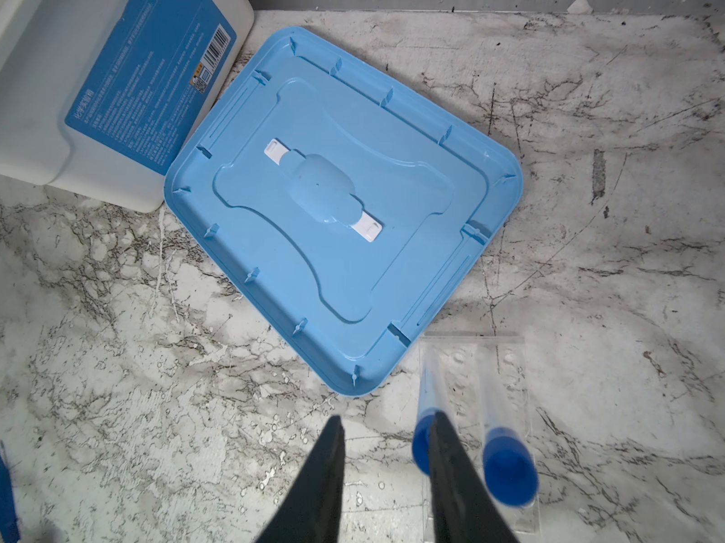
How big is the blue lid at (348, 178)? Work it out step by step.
Real size ≈ 25.1 cm
Edge pixels: (253, 303), (415, 92)
Size in the image = √((415 - 253)² + (303 - 92)²) = 266 px
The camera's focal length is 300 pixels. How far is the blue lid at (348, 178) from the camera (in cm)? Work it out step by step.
Distance from the camera = focal length × real size / size in the image = 300 × 25.1 / 266 = 28.3 cm
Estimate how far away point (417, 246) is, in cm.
27.2
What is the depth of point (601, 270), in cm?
23.8
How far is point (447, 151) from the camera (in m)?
0.28
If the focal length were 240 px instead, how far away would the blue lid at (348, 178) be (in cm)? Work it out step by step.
Distance from the camera = focal length × real size / size in the image = 240 × 25.1 / 266 = 22.6 cm
